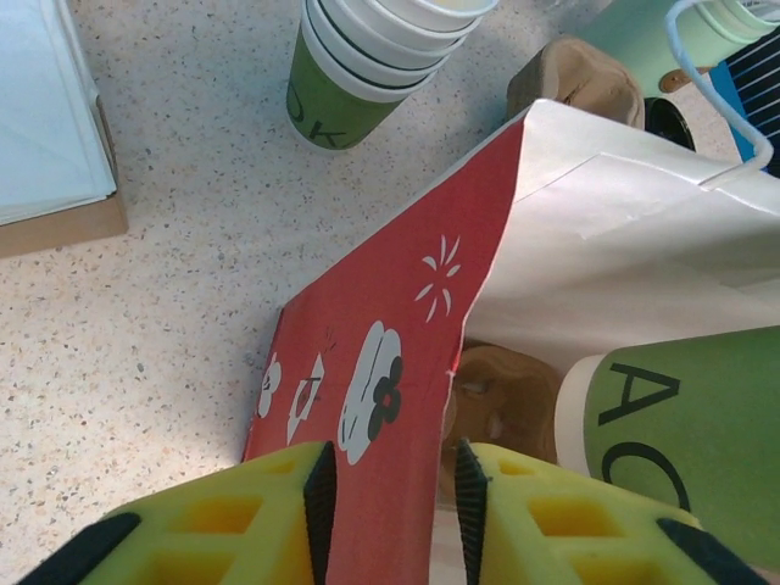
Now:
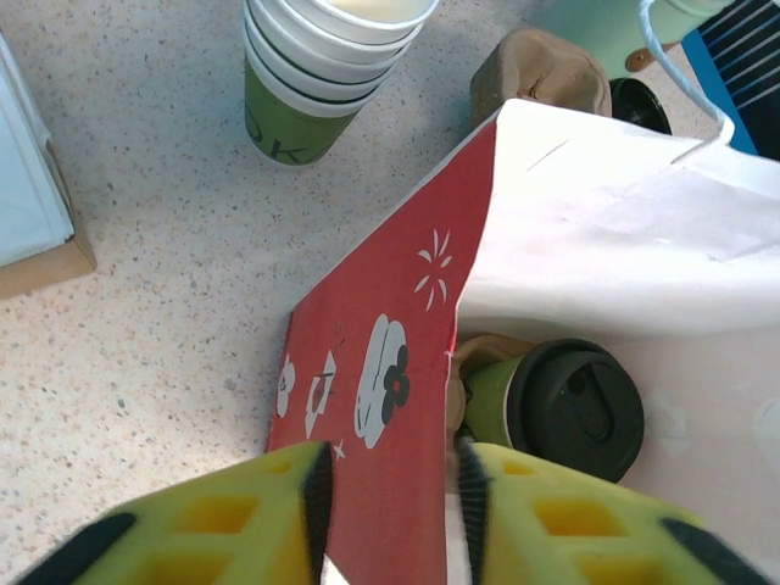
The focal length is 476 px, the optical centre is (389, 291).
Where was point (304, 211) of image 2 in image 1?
[334, 196]
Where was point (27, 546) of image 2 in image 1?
[36, 500]
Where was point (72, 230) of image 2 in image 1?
[114, 187]
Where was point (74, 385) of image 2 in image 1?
[96, 345]
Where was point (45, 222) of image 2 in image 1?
[89, 176]
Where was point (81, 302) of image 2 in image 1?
[109, 263]
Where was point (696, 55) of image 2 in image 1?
[723, 84]
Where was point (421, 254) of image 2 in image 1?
moved
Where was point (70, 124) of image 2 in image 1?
[113, 86]
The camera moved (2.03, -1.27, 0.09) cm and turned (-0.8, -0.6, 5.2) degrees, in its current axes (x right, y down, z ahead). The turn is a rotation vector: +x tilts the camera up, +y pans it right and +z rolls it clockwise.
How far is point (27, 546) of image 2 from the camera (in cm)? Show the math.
In image 1: (36, 500)
Lens distortion: small
Without the rotation = (36, 500) rotated by (0.8, 0.6, -5.2) degrees = (66, 521)
Shift in x = 66 - 27 = 39 px
Pixels from centre = 66 - 389 = -323 px
Depth = (focal length · move right - pixels from centre · move ahead) / shift = (476 · 2.03 - (-323) · 0.09) / 39 = (966.28 - (-29.07)) / 39 = 995.35 / 39 = 25.5 cm
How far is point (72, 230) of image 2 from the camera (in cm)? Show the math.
In image 1: (114, 187)
Lens distortion: small
Without the rotation = (114, 187) rotated by (0.8, 0.6, -5.2) degrees = (111, 206)
Shift in x = 111 - 72 = 39 px
Pixels from centre = 111 - 389 = -278 px
Depth = (focal length · move right - pixels from centre · move ahead) / shift = (476 · 2.03 - (-278) · 0.09) / 39 = (966.28 - (-25.02)) / 39 = 991.3 / 39 = 25.4 cm
